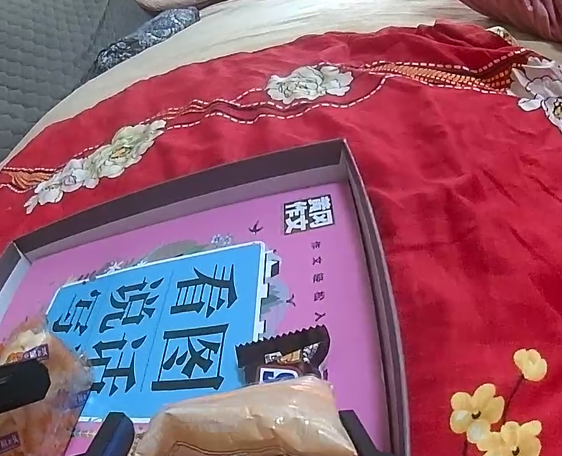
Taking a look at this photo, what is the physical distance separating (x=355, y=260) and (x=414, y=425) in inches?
3.62

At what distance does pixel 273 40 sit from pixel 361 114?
0.402 meters

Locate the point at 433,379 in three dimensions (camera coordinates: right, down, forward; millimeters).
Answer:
(63, 57, 140)

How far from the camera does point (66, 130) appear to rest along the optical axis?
22.55 inches

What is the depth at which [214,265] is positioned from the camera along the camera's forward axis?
228 mm

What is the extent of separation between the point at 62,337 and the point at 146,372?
0.084m

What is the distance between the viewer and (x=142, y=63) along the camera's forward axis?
0.865m

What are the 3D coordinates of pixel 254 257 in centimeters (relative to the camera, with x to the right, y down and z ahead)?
(-1.6, 1.7, 22.6)

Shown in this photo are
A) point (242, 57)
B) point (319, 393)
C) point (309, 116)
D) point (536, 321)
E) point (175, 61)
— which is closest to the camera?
point (319, 393)

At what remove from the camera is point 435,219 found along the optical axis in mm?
203

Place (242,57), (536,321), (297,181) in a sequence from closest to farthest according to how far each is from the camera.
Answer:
(536,321) < (297,181) < (242,57)

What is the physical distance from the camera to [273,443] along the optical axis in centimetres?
8.6

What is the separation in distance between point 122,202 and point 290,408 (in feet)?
0.765

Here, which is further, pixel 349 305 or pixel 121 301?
pixel 121 301

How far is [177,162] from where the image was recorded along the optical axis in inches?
13.38

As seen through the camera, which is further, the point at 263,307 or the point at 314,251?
the point at 314,251

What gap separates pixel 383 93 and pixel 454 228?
0.628 feet

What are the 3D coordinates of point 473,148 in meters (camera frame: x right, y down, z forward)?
(0.132, -0.061, 0.243)

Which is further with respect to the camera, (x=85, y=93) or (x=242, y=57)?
(x=85, y=93)

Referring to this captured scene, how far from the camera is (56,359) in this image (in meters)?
0.156

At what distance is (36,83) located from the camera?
0.898 meters

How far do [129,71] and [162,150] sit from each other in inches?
24.57

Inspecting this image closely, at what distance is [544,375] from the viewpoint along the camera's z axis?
0.127 m
